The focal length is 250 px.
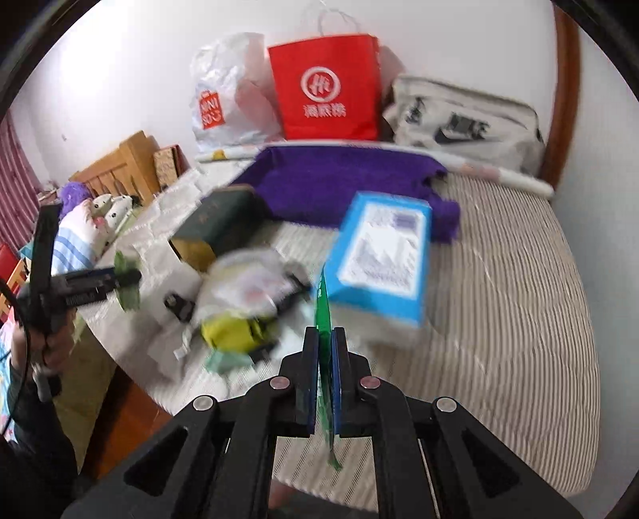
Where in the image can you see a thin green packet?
(324,303)

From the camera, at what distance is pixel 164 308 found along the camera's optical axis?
0.239m

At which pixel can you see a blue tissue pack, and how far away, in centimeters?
(380, 255), 21.4 centimeters

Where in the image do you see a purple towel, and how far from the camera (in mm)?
(340, 179), 415 mm

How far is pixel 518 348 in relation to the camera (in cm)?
19.3

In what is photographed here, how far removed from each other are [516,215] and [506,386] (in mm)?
306

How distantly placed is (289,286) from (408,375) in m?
0.138

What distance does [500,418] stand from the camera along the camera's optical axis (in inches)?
6.05

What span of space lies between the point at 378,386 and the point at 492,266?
0.928 ft

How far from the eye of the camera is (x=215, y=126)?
1.623ft

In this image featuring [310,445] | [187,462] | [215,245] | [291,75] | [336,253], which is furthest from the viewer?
[291,75]

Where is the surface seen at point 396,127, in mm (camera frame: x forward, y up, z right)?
(460, 317, 159)

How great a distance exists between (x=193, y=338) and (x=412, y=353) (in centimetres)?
23.5

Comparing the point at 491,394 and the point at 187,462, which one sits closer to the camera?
the point at 187,462

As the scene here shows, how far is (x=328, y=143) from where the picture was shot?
1.512 ft

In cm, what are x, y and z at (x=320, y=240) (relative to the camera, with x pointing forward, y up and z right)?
(32.7, 4.2, -0.6)

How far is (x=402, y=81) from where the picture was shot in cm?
38.9

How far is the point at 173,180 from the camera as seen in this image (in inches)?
33.07

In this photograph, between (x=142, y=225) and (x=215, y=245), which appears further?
(x=142, y=225)

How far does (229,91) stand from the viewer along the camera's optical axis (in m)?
0.425
